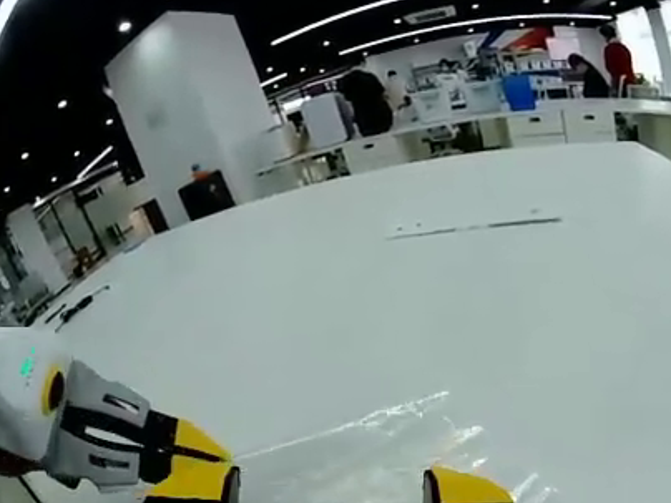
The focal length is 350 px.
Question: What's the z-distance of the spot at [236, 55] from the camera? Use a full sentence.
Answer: From where the picture was taken, the spot at [236, 55] is about 114.3 inches away.

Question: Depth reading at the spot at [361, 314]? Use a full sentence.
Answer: The z-distance from the camera to the spot at [361, 314] is 16.0 inches.

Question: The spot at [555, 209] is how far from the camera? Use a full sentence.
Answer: Relative to the camera, the spot at [555, 209] sits at a depth of 19.9 inches.

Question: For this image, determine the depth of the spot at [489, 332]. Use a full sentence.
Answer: The range from the camera to the spot at [489, 332] is 12.1 inches.

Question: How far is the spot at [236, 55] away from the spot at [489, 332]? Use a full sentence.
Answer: The direct distance between the spot at [236, 55] and the spot at [489, 332] works out to 135.6 inches.

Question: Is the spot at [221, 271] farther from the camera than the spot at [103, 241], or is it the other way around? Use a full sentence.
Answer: Between the spot at [221, 271] and the spot at [103, 241], the one lying at greater depth is the spot at [103, 241].

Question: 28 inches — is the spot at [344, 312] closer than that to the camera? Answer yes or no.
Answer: yes

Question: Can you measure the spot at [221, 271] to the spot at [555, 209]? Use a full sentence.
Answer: Measured point to point, the spot at [221, 271] and the spot at [555, 209] are 26.2 inches apart.

